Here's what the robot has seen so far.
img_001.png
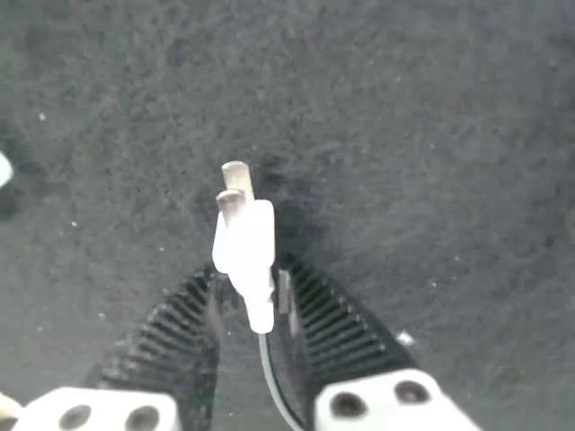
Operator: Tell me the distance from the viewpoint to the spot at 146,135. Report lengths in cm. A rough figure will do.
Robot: 11
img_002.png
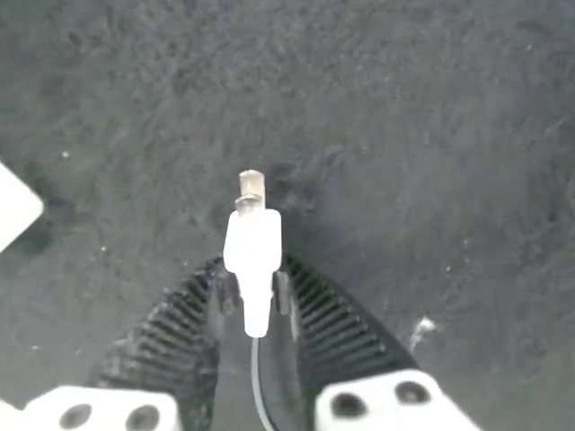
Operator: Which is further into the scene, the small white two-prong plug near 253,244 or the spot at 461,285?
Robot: spot at 461,285
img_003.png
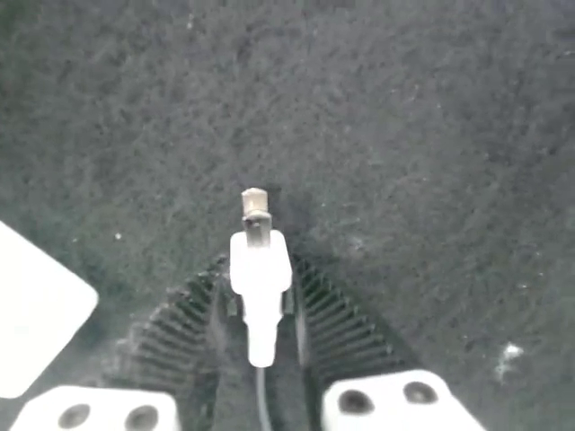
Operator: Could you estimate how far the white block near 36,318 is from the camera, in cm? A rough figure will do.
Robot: 12
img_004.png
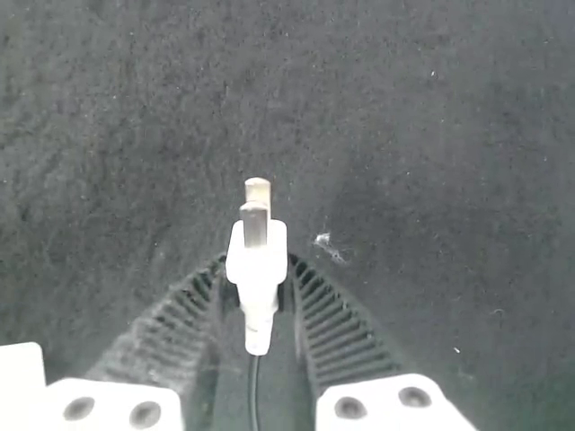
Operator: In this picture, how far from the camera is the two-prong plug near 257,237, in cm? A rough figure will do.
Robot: 11
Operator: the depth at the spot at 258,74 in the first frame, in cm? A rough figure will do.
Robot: 10
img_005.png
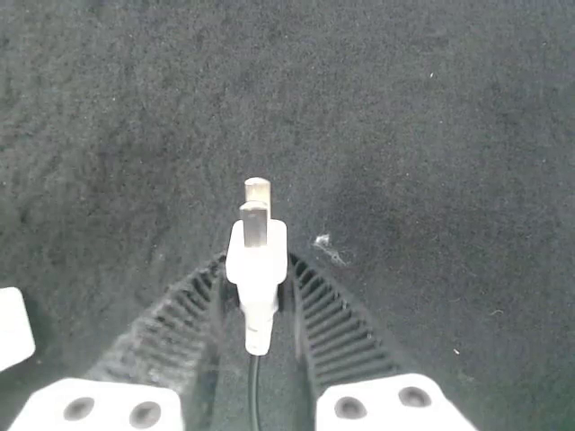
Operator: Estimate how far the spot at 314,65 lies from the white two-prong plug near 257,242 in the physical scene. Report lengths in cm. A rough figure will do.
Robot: 10
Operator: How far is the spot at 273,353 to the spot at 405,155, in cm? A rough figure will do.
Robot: 10
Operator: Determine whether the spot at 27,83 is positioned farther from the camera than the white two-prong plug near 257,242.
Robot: yep
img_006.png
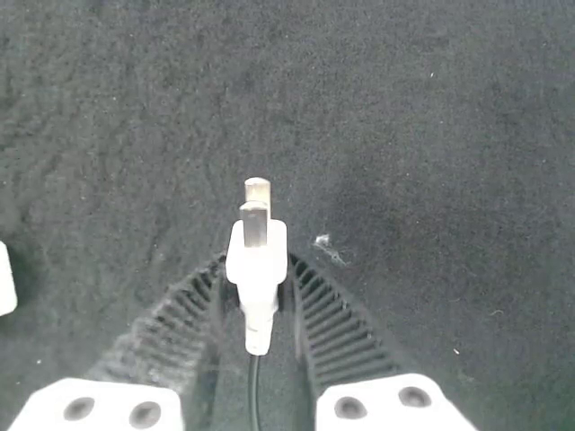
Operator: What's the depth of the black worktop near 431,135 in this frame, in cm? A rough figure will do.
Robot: 18
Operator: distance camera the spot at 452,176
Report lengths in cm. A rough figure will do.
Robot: 18
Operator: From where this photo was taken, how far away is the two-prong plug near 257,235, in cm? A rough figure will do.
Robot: 11
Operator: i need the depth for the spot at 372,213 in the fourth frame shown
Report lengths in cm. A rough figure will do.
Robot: 18
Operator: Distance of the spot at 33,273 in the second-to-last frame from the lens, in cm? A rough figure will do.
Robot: 17
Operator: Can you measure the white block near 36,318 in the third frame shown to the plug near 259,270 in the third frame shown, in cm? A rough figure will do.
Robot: 7
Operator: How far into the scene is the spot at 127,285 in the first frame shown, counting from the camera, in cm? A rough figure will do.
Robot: 14
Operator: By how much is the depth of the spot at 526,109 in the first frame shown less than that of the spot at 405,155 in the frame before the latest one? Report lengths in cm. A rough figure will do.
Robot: 8
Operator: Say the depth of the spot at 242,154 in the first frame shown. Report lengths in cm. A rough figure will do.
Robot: 11
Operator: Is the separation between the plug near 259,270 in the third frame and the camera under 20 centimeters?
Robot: yep
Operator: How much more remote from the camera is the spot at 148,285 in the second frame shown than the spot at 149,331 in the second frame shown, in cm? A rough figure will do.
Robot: 5
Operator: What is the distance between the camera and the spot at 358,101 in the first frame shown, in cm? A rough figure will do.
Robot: 10
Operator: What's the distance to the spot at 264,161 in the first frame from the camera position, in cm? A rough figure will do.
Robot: 11
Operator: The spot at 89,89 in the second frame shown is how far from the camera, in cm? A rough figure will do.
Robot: 11
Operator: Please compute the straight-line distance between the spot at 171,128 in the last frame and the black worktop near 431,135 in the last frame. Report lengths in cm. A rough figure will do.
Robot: 11
